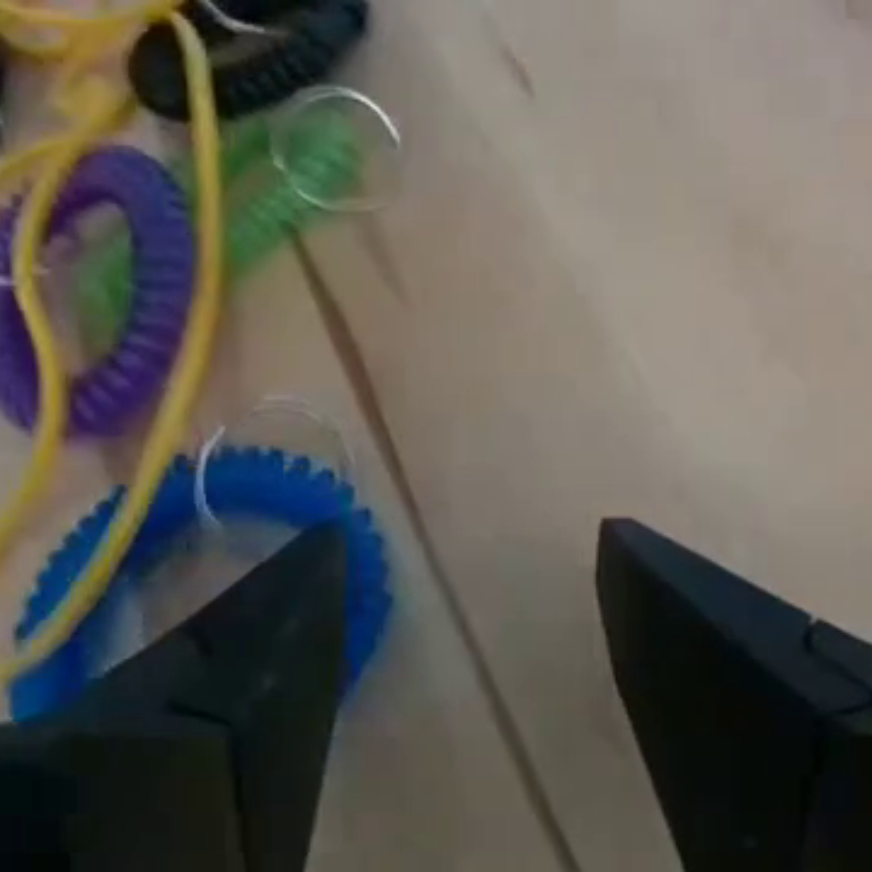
Question: If things can only be pushed leftward in the camera's view, which of the purple coil at (119, 180) or the ribbed blue coil at (270, 485) should be pushed to widen the gap between them?
Answer: The purple coil

Question: When shrinking the frame from the right edge only, which survives the crop longest, the purple coil at (119, 180) or the black coil at (265, 71)?
Answer: The purple coil

Question: Turning the photo upside down by spinning it 180 degrees, on which side would the black coil at (265, 71) appear, left or right?
Answer: Right

Question: Going by the picture, should the ribbed blue coil at (270, 485) be shifted right or left to make it more off-centre?
Answer: Left

